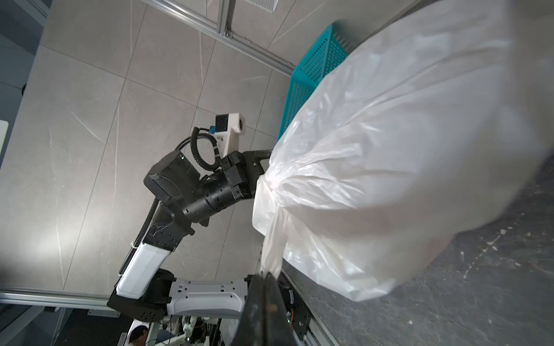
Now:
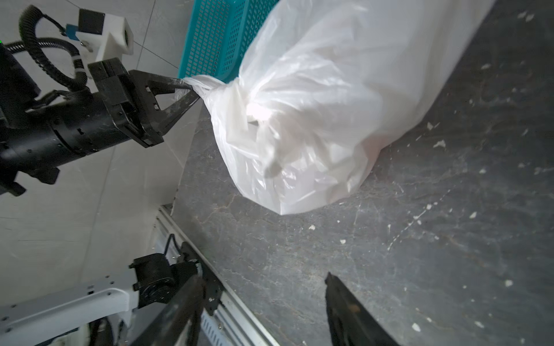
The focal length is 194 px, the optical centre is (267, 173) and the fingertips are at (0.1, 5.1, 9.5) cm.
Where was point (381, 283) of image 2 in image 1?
[461, 314]
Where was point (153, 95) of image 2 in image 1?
[258, 164]
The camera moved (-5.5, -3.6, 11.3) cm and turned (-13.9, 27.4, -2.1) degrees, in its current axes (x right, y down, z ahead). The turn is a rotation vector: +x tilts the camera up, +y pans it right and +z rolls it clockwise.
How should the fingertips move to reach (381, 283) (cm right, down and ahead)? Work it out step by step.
Match in image 1: (461, 314)
Lens distortion: small
Without the rotation = (461, 314) rotated by (13.9, -27.4, 2.1) degrees = (315, 231)
Disparity in x = 315 - 381 = -66 px
Pixels from centre = 315 - 267 = 48 px
Depth = (focal length * move right - pixels from centre * move ahead) / disparity = (194 * (-5.5) - 48 * 11.3) / (-66) = (-1067 - 542.4) / (-66) = -1609.4 / (-66) = 24.4 cm
Right of the camera ~ 14.4 cm
Down from the camera ~ 13.0 cm
Offset = (right, down, depth) - fingertips = (14.4, 13.0, 24.4) - (0.1, 5.1, 9.5) = (14.3, 7.9, 14.9) cm
Between the fingers? no
